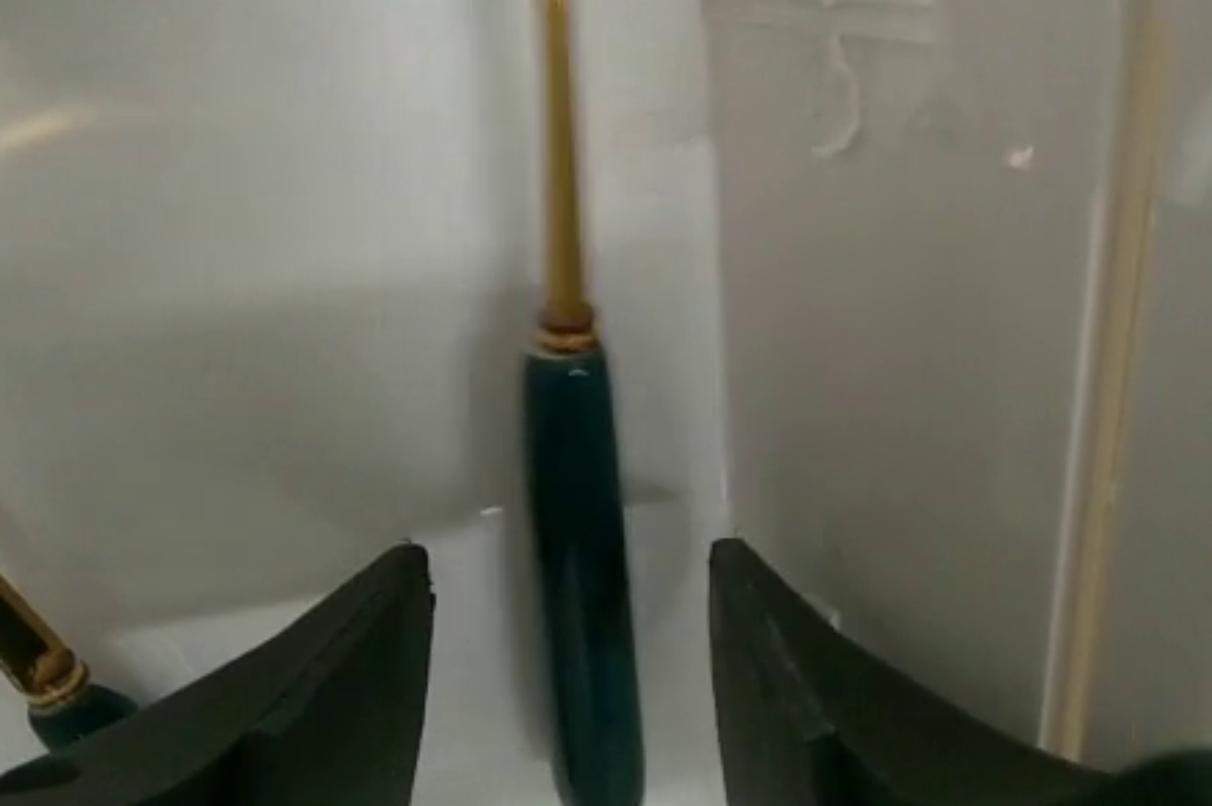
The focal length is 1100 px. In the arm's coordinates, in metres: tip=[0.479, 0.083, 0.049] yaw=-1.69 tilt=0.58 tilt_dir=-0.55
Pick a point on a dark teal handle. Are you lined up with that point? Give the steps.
Dark teal handle: at (578, 586)
Where the gripper would land: (563, 555)
Offset right in the picture ~ 0.002 m
Offset up in the picture ~ -0.005 m
Picture right, in the arm's axes = (cos(yaw), sin(yaw)) = (cos(-1.69), sin(-1.69)) = (-0.119, -0.993)
Picture up, in the arm's axes = (-sin(yaw), cos(yaw)) = (0.993, -0.119)
Move = offset right * picture right + offset up * picture up = 0.002 * (-0.119, -0.993) + (-0.005) * (0.993, -0.119) = (-0.005, -0.001) m
New position = tip + move = (0.479, 0.083) + (-0.005, -0.001) = (0.474, 0.082) m
Length of the move = sqrt((-0.005)**2 + (-0.001)**2) = 0.005 m
Lined up (within 0.02 m)? 0.005 < 0.02, so yes
